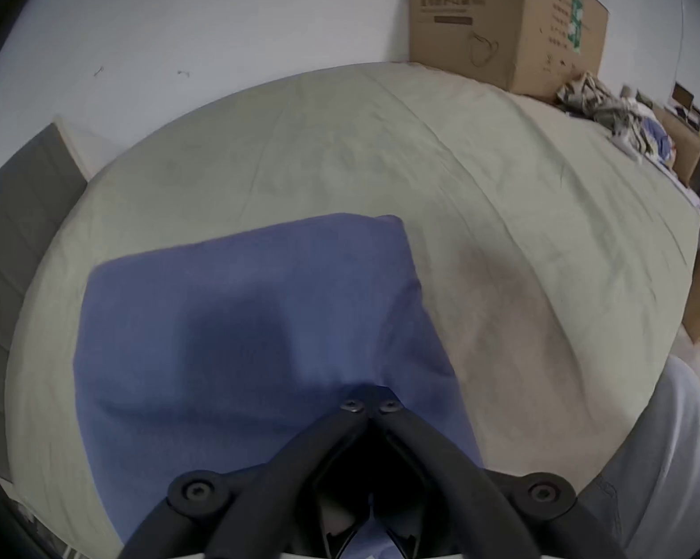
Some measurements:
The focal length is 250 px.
I need the depth offset of the surface at (x=312, y=72) relative to the surface at (x=473, y=407), please. Roughly is fine. Write numbers in words.
sixty centimetres
Range to the surface at (x=569, y=427)? Roughly is fine. Write numbers in words.
nine centimetres
Which is further off, the surface at (x=183, y=318) or the surface at (x=520, y=268)?
the surface at (x=520, y=268)
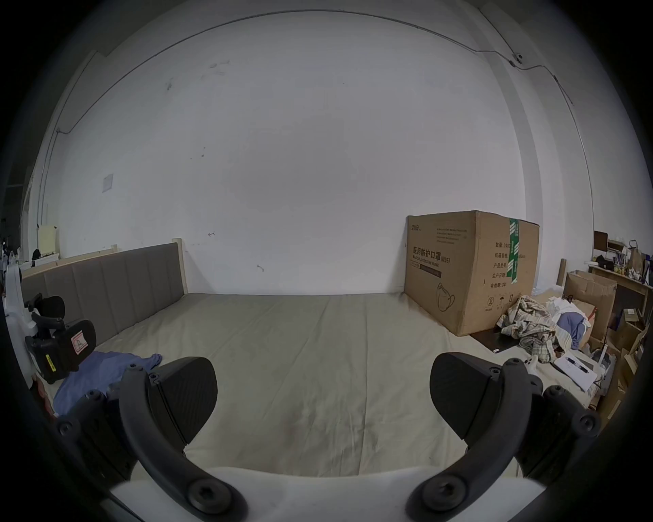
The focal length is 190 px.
Range to the surface at (x=321, y=108)? Roughly is fine. Write numbers in words.
ninety-seven centimetres
Which is further off, the surface at (x=177, y=262) or the surface at (x=170, y=306)?
the surface at (x=177, y=262)
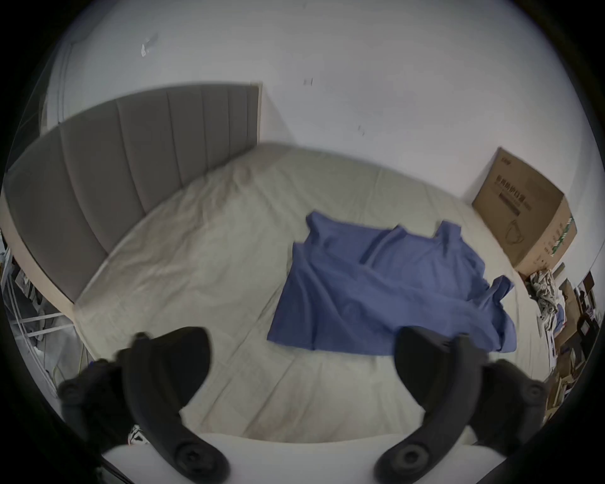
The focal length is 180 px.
Range to the surface at (x=271, y=338)? Roughly is fine. Write numbers in words.
twenty-three centimetres
Which is further off, the surface at (x=252, y=152) or the surface at (x=338, y=384)?
the surface at (x=252, y=152)
